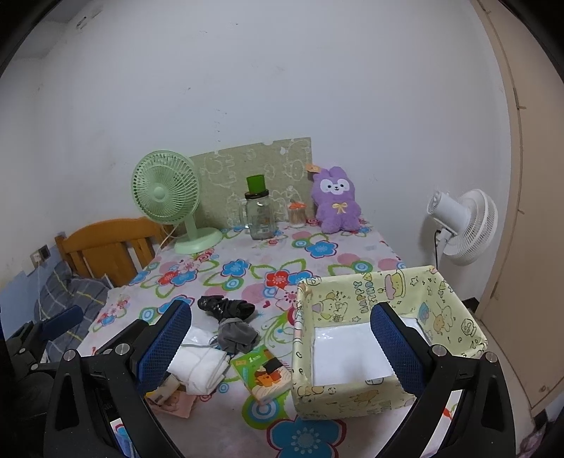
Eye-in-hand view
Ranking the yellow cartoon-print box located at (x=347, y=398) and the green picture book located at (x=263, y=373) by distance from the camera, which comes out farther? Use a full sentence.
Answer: Out of the yellow cartoon-print box located at (x=347, y=398) and the green picture book located at (x=263, y=373), the one further from the camera is the green picture book.
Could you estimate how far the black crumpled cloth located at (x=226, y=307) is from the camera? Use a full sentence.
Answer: Along the camera's viewing axis, the black crumpled cloth located at (x=226, y=307) is 13.7 inches out.
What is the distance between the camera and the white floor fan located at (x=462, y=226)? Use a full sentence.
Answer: Seen from the camera, the white floor fan located at (x=462, y=226) lies at a depth of 21.4 inches.
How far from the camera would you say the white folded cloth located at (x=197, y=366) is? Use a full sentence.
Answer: The white folded cloth located at (x=197, y=366) sits 9.5 inches from the camera.
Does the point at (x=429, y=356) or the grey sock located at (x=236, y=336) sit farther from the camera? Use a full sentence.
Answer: Of the two, the point at (x=429, y=356) and the grey sock located at (x=236, y=336), the farther is the grey sock located at (x=236, y=336).
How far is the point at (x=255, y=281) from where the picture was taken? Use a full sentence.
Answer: Relative to the camera, the point at (x=255, y=281) sits at a depth of 18.0 inches.
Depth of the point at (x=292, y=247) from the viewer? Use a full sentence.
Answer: The camera's distance to the point at (x=292, y=247) comes out to 22.7 inches.
